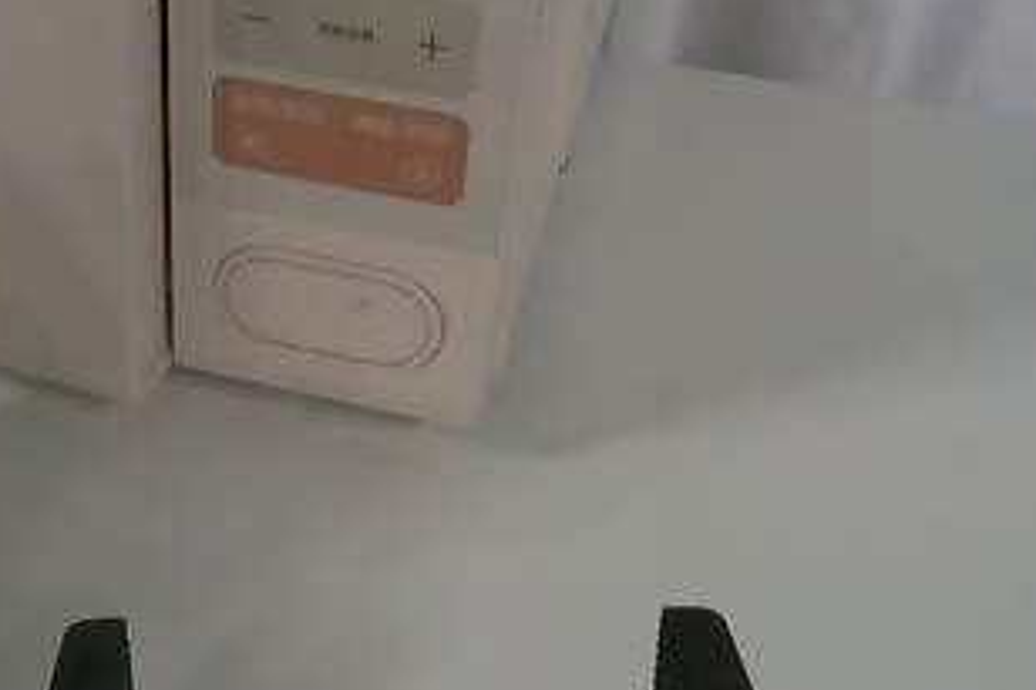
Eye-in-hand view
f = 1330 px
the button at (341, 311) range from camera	32.0 cm
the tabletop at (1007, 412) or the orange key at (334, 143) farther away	The tabletop
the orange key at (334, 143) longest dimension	5.8 cm
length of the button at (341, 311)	5.6 cm
